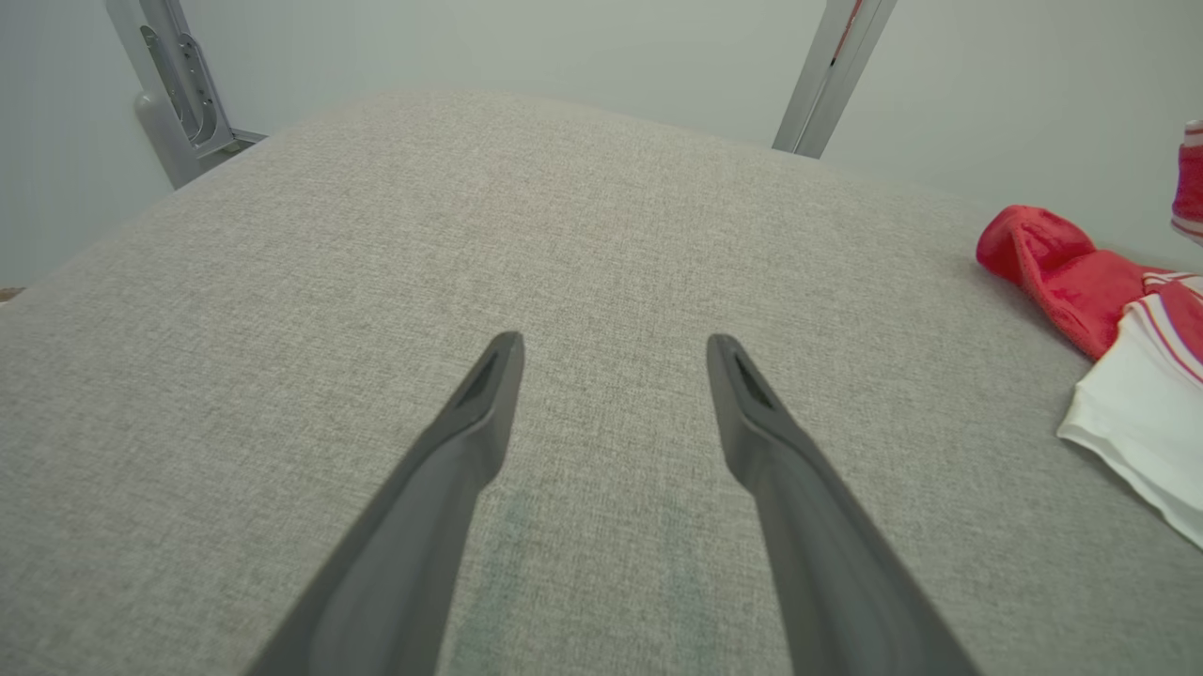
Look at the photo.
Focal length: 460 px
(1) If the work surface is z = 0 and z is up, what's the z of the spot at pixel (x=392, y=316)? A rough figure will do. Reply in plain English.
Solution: It's 0cm up.
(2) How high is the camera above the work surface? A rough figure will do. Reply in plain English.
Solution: The camera is at 14cm.
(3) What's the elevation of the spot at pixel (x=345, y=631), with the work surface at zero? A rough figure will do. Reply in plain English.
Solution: It's 8cm up.
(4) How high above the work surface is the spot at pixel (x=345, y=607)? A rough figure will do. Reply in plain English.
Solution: It's 8cm up.
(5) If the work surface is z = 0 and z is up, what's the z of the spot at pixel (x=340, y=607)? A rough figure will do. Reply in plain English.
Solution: Its height is 8cm.
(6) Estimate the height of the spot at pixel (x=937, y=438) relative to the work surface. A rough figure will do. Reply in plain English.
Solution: It's 0cm up.
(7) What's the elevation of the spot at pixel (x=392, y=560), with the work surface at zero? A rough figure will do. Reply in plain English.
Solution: It's 8cm up.
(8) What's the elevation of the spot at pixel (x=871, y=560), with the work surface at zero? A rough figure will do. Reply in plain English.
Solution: It's 8cm up.
